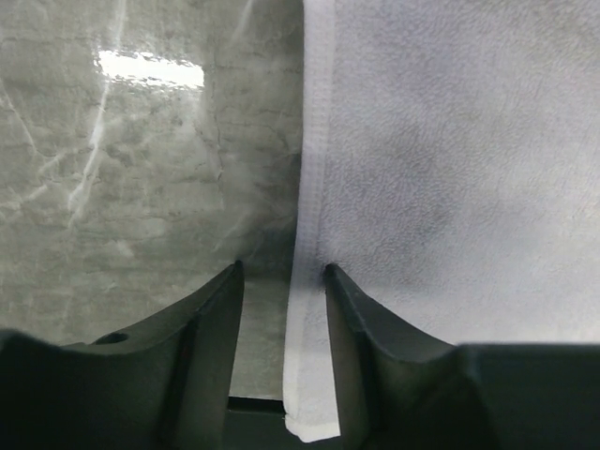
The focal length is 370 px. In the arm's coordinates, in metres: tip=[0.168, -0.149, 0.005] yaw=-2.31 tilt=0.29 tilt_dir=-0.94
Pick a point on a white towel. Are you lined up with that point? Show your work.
White towel: pixel (451, 187)
Spot straight below the gripper: (284, 268)
Offset right in the picture: about 0.059 m
Offset up in the picture: about 0.038 m
Picture right, in the arm's axes = (cos(yaw), sin(yaw)) = (cos(-2.31), sin(-2.31)) = (-0.674, -0.739)
Picture up, in the arm's axes = (-sin(yaw), cos(yaw)) = (0.739, -0.674)
Move = offset right * picture right + offset up * picture up = 0.059 * (-0.674, -0.739) + 0.038 * (0.739, -0.674) = (-0.012, -0.069) m
New position = tip + move = (0.168, -0.149) + (-0.012, -0.069) = (0.156, -0.218) m
Length of the move = sqrt((-0.012)^2 + (-0.069)^2) = 0.070 m
Lined up (within 0.02 m)? 0.070 >= 0.02, so no
